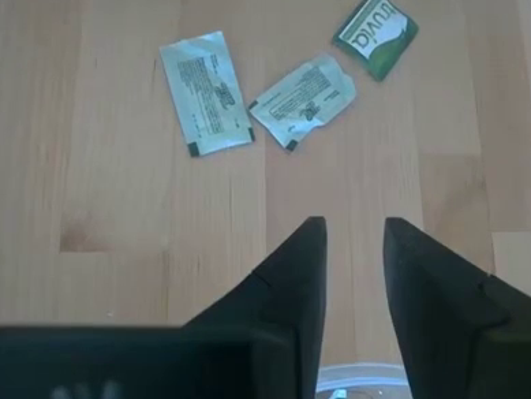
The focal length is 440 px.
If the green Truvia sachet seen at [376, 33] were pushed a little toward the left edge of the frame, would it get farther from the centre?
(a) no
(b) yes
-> (a) no
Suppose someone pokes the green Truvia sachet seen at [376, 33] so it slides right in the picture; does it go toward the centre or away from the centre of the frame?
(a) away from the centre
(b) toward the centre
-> (a) away from the centre
